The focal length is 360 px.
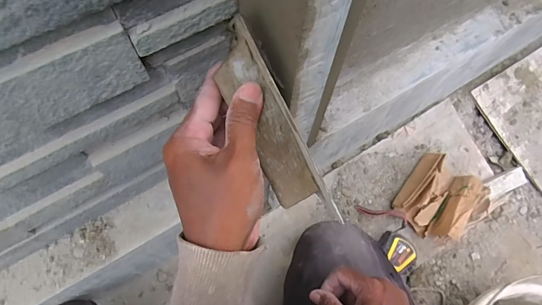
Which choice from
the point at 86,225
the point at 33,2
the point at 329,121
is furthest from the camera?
the point at 329,121

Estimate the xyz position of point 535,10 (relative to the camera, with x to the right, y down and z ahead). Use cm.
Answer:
(42.6, -22.9, 58.5)

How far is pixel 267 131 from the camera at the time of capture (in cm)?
27.1

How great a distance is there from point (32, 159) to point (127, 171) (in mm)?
104

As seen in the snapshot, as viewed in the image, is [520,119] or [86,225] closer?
[86,225]

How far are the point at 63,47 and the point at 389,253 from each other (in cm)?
57.1

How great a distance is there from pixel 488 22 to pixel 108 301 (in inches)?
29.20

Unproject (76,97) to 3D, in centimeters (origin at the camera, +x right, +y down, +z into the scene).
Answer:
(-14.0, -4.0, 26.1)

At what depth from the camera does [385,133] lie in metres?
0.68

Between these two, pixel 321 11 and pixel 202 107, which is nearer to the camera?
pixel 321 11

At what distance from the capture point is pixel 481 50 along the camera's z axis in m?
0.57

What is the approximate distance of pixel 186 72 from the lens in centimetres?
31.5

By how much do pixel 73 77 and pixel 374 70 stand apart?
0.42 m

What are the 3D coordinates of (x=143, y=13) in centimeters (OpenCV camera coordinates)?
(-8.5, -9.2, 24.2)

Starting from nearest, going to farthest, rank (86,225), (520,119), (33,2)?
(33,2) < (86,225) < (520,119)

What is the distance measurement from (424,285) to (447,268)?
0.06m

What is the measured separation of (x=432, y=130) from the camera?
703 mm

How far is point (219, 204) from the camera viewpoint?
0.751 feet

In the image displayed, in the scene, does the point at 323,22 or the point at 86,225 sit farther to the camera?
the point at 86,225

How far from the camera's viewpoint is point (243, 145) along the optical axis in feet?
0.78

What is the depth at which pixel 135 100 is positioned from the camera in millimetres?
317

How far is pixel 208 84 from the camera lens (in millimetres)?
272

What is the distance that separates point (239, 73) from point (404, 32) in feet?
1.11
